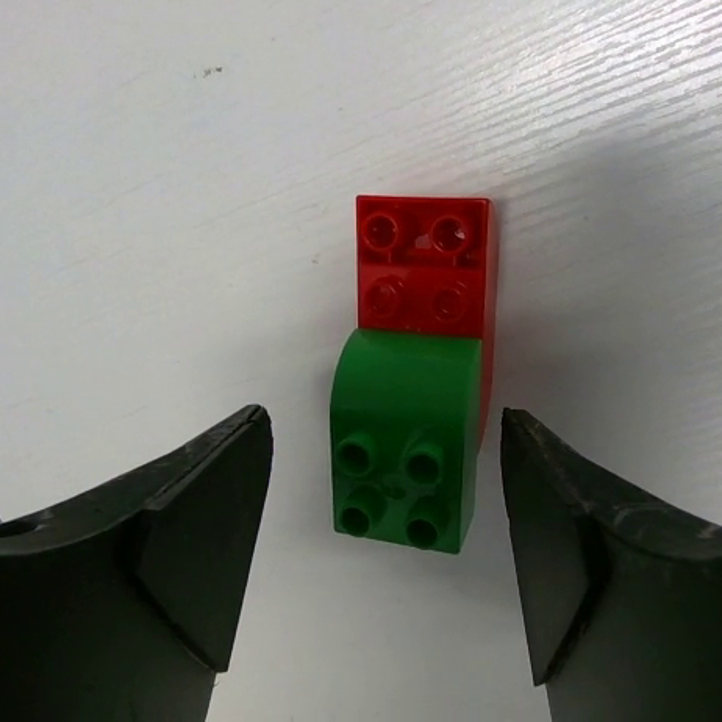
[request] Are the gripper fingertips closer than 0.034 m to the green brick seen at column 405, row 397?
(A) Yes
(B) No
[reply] (A)
